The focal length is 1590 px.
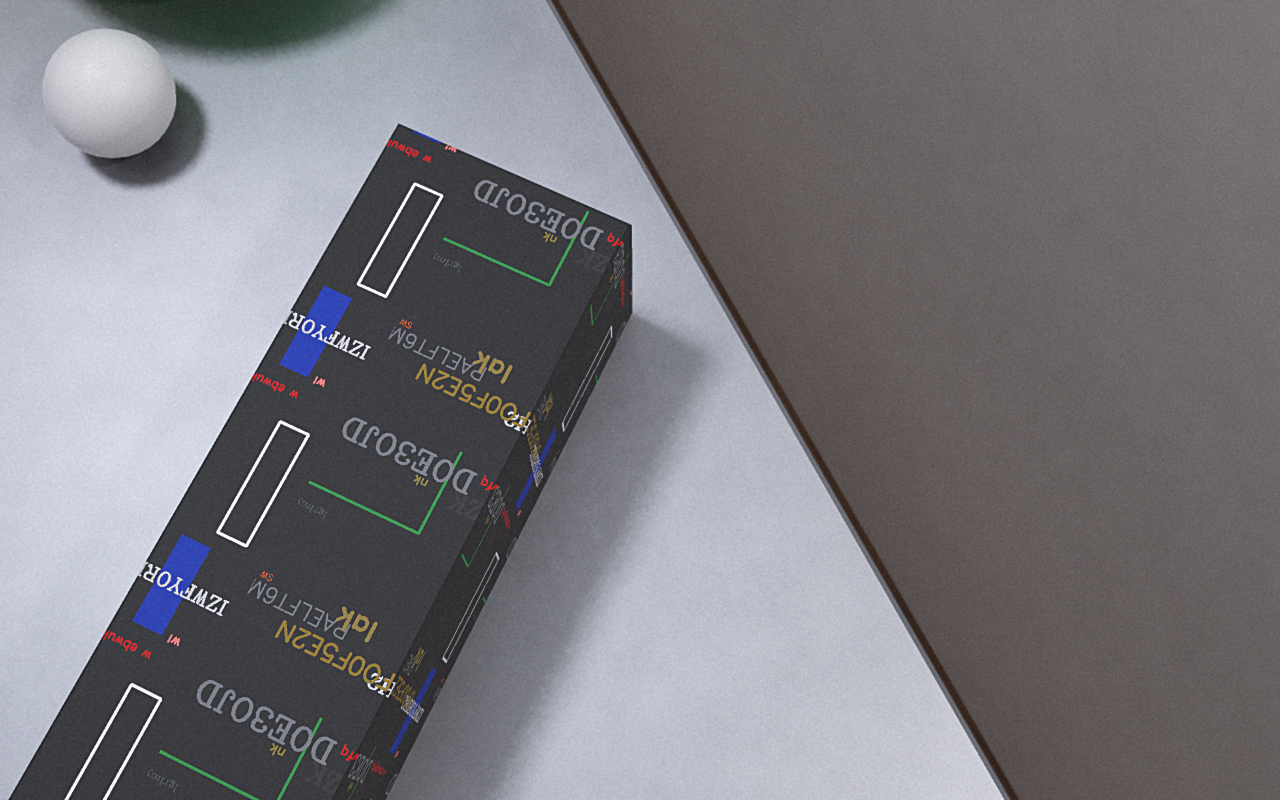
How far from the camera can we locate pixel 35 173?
0.513 metres

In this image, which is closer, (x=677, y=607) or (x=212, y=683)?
(x=212, y=683)

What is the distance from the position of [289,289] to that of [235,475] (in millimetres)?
104

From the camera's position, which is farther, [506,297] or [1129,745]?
[1129,745]

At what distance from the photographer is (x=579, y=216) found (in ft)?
1.427

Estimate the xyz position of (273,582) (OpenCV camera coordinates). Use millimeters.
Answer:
(-93, 46, 404)

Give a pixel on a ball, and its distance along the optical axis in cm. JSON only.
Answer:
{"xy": [109, 93], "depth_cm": 48.1}

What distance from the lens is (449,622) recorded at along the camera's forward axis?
16.93 inches

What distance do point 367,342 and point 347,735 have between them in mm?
103

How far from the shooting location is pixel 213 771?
0.390 meters

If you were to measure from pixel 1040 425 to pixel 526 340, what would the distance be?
0.576m

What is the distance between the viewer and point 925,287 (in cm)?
100.8

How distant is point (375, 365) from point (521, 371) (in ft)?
0.127

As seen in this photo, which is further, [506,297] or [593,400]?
[593,400]

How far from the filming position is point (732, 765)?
1.499 ft

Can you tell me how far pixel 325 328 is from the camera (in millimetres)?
425

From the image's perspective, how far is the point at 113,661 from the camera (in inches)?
15.66

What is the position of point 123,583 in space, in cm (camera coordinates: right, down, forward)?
(-15.3, 5.4, 47.3)
